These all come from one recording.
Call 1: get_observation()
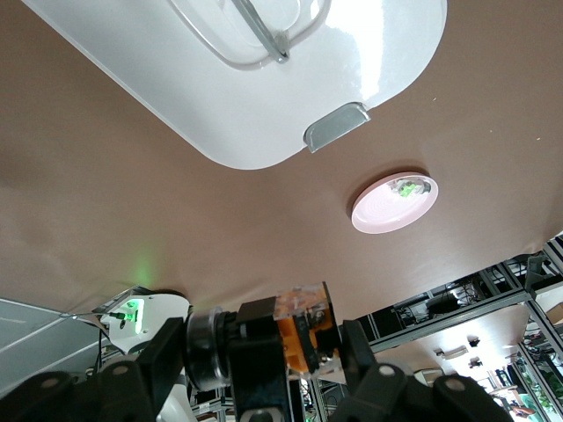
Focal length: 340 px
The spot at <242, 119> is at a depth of 29cm.
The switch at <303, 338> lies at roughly 14cm from the camera.
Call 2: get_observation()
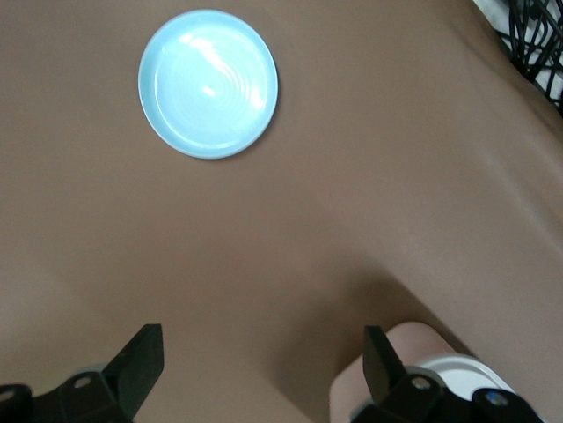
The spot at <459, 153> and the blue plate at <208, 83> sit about 36cm from each other.
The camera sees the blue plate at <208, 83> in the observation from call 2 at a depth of 46cm.
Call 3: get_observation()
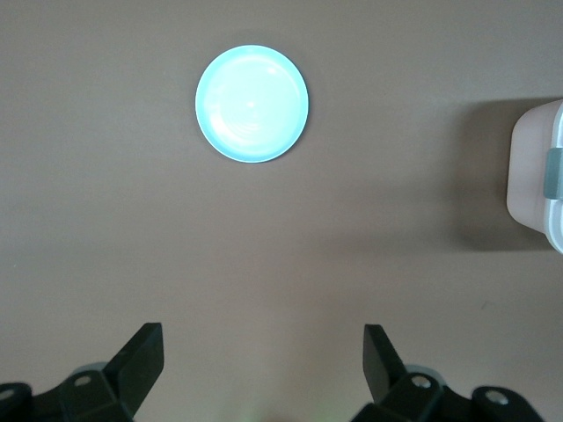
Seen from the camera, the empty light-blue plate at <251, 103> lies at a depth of 57cm.
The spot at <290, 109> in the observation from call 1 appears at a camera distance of 30cm.
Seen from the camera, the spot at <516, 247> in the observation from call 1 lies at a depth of 107cm.
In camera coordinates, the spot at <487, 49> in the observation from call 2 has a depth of 45cm.
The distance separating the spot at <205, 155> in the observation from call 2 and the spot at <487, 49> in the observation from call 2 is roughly 40cm.
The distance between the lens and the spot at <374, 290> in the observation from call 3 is 62cm.
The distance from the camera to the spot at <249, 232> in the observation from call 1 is 70cm.
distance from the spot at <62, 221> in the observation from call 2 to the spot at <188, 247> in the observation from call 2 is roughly 19cm
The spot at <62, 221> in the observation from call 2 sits 50cm from the camera.
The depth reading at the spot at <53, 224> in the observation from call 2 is 50cm.
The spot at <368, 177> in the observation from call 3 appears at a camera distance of 59cm.
